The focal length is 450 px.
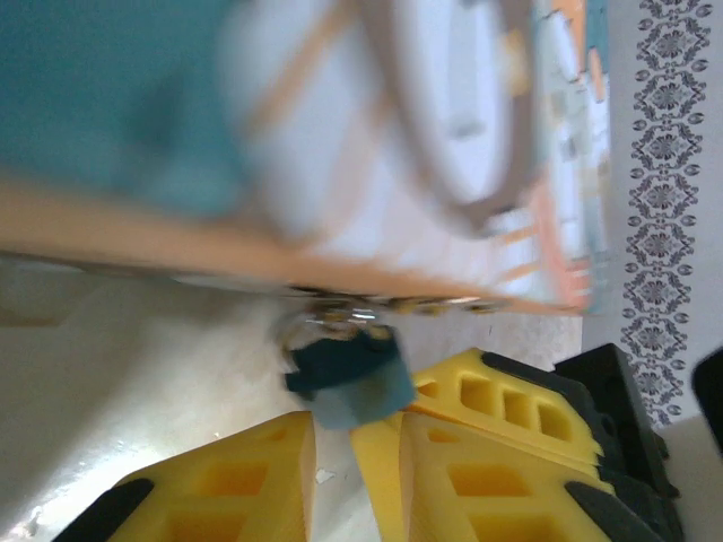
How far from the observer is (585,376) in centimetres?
15.8

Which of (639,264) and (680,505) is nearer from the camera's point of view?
(680,505)

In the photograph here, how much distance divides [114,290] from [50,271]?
0.013m

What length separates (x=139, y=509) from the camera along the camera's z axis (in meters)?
0.057

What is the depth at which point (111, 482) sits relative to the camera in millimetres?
98

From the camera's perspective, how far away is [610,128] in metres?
0.566

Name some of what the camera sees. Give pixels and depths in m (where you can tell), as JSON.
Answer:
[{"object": "box", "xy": [339, 136]}, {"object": "padlock", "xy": [346, 366], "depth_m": 0.088}]

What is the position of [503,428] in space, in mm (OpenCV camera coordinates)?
(39, 40, 115)

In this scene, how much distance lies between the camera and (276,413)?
0.137 m

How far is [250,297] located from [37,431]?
0.057m

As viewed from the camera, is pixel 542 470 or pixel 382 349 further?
pixel 382 349

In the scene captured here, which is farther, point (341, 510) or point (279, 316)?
point (341, 510)

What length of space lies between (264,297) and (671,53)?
2.050 feet

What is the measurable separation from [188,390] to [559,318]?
0.414 metres

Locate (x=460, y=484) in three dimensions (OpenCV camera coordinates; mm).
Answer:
(17, 34, 72)

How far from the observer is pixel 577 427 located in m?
0.125

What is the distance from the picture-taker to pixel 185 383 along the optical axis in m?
0.111

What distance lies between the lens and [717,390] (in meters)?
0.117
